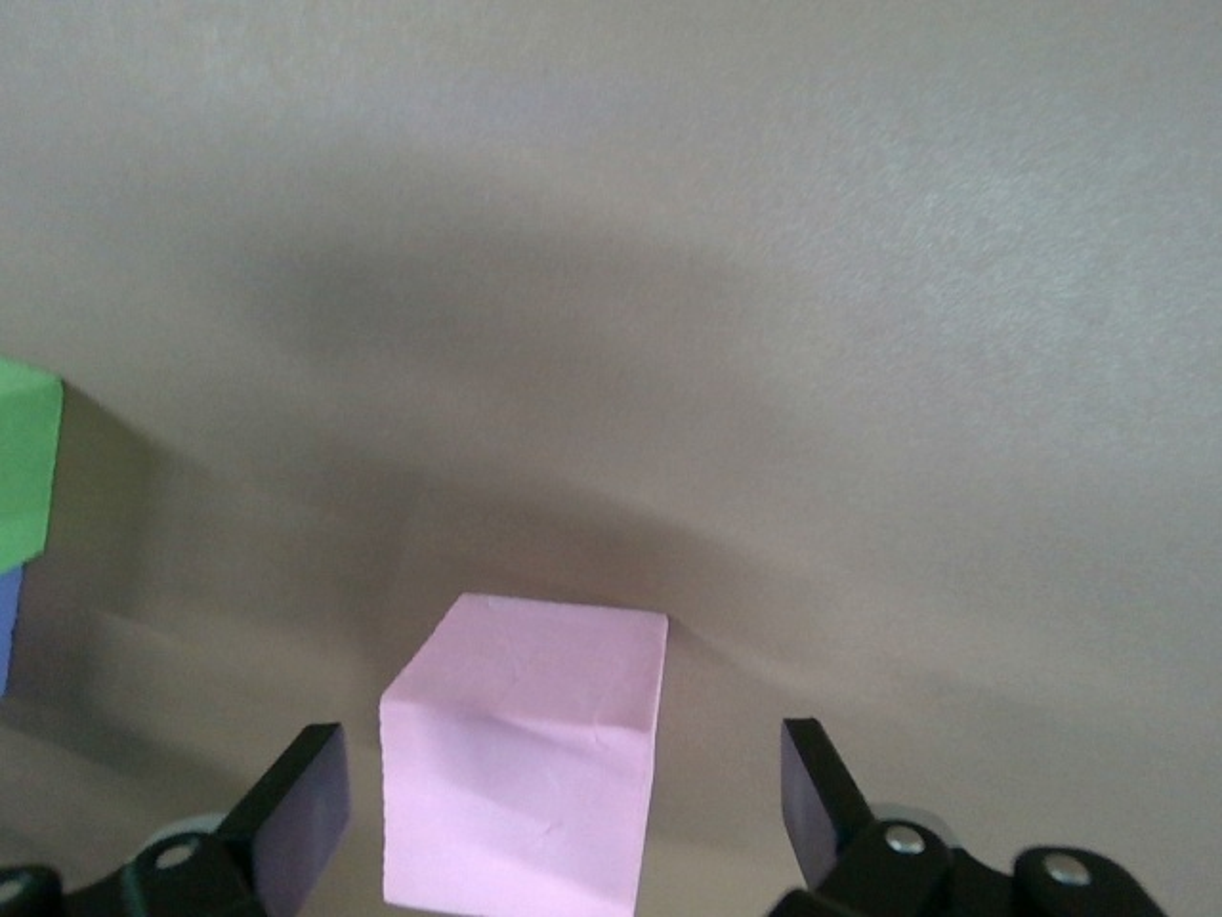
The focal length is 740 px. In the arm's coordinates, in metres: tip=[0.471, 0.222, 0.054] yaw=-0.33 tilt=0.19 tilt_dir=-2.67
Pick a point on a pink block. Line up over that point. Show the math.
Pink block: pixel (526, 774)
Spot straight below the gripper: (567, 730)
Error right in the picture ≈ -0.007 m
Error up in the picture ≈ -0.004 m
Picture right, in the arm's axes = (cos(yaw), sin(yaw)) = (cos(-0.33), sin(-0.33)) = (0.946, -0.324)
Picture up, in the arm's axes = (-sin(yaw), cos(yaw)) = (0.324, 0.946)
Move = error right · picture right + error up · picture up = -0.007 · (0.946, -0.324) + (-0.004) · (0.324, 0.946) = (-0.008, -0.002) m
Goal = tip + move = (0.471, 0.222) + (-0.008, -0.002) = (0.463, 0.220) m
Length of the move = √((-0.008)² + (-0.002)²) = 0.008 m
Lined up before the move (within 0.02 m)? 0.008 < 0.02, so yes
